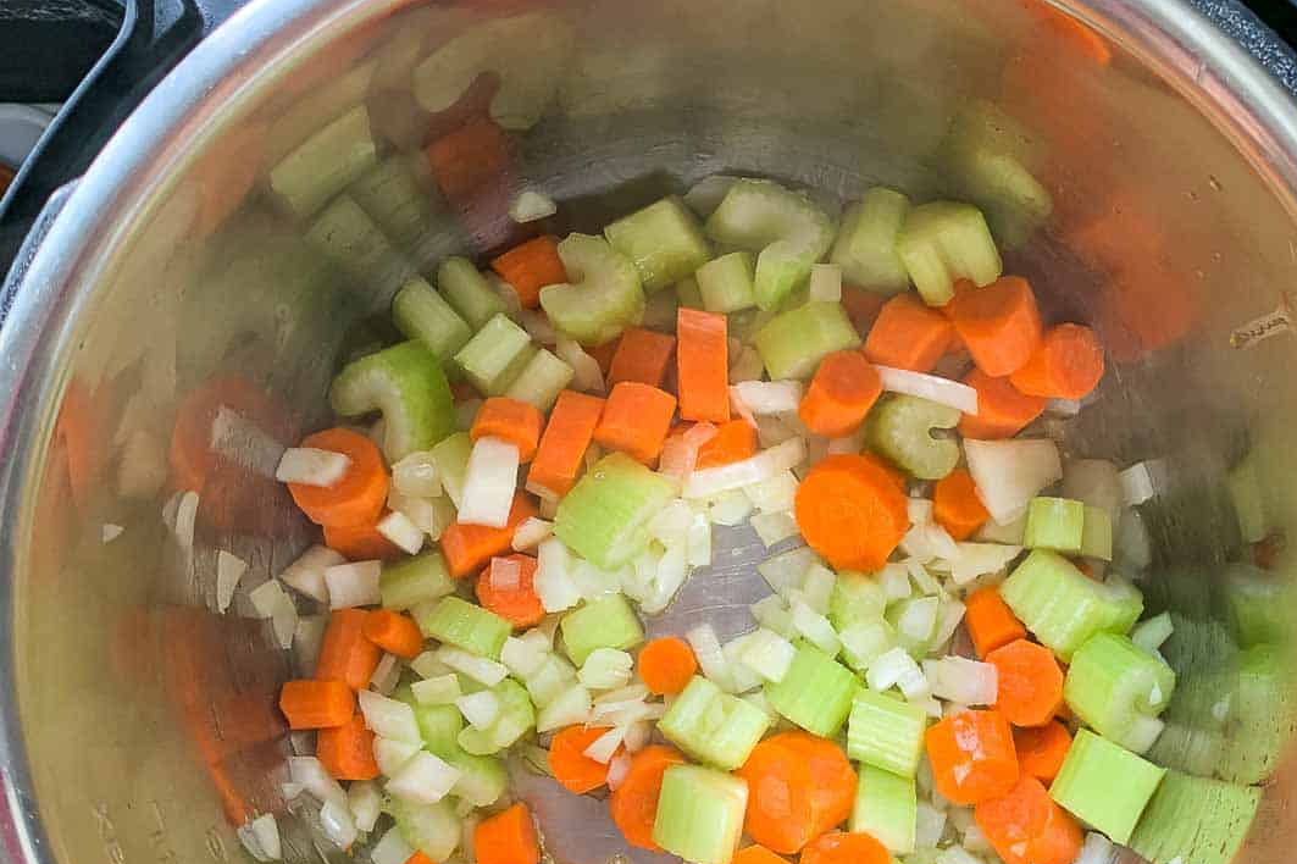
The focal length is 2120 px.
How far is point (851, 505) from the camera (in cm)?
45.1
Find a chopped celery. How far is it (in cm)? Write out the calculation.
Pixel: (1069, 603)
Endpoints: (1002, 585), (1137, 619)
Span in the image = √((1137 − 1002)² + (619 − 585)²) = 139 px
Actual span ≈ 2.9 cm
Depth = focal length × actual span ÷ span in the image = 2120 × 2.9 ÷ 139 = 44.2 cm
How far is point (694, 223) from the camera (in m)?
0.45
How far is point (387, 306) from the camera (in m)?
0.45
